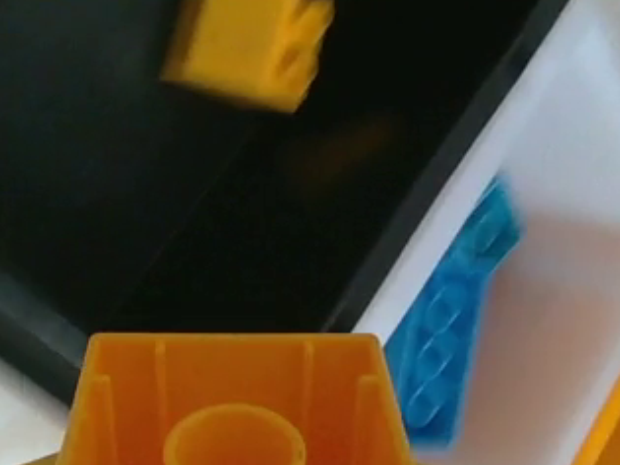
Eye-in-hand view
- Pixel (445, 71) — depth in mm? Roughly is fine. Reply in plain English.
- The z-distance from the camera to pixel (445, 71) is 217 mm.
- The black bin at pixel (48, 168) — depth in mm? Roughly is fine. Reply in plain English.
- The z-distance from the camera to the black bin at pixel (48, 168) is 212 mm.
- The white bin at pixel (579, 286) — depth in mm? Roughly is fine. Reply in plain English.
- The z-distance from the camera to the white bin at pixel (579, 286) is 300 mm.
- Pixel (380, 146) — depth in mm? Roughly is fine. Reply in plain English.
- The z-distance from the camera to pixel (380, 146) is 212 mm.
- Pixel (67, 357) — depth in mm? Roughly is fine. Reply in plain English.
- The z-distance from the camera to pixel (67, 357) is 177 mm.
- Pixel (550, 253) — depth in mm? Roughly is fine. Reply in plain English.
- The z-distance from the camera to pixel (550, 253) is 311 mm.
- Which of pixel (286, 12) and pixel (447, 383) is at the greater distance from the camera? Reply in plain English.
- Between pixel (286, 12) and pixel (447, 383), the one lying at greater depth is pixel (447, 383).
